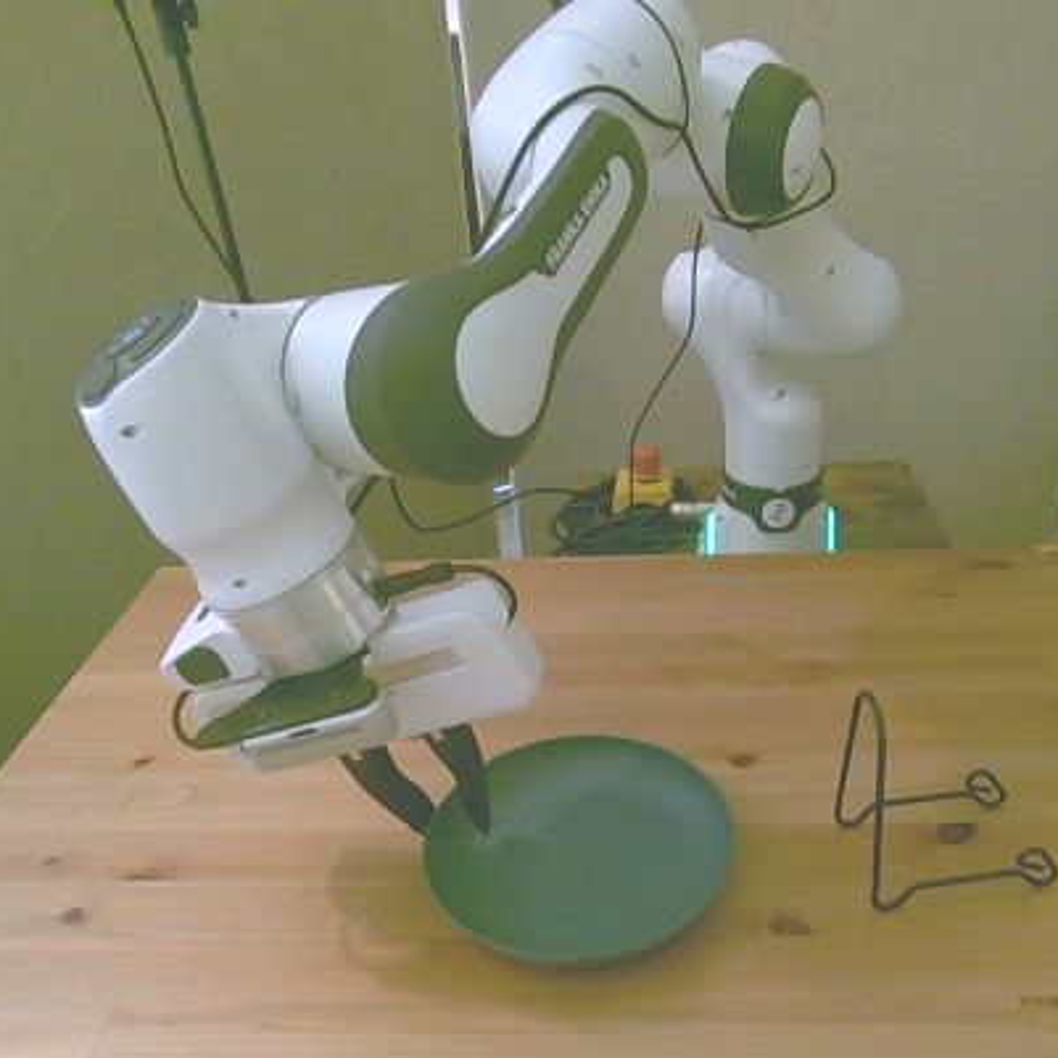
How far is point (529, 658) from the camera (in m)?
0.576
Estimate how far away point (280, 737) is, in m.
0.604
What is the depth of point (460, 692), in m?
0.571
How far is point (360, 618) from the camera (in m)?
0.536
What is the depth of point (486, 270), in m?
0.485
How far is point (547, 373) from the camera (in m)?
0.510
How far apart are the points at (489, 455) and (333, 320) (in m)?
0.102
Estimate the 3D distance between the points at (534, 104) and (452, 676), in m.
0.327
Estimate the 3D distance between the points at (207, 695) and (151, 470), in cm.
15.4
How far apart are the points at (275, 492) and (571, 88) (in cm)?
29.6
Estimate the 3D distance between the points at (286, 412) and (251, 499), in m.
0.050
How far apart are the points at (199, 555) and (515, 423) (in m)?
0.166
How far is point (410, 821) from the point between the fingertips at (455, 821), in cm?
3.0
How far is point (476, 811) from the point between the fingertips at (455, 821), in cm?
3.2
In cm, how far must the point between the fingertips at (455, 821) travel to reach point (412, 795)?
3.2
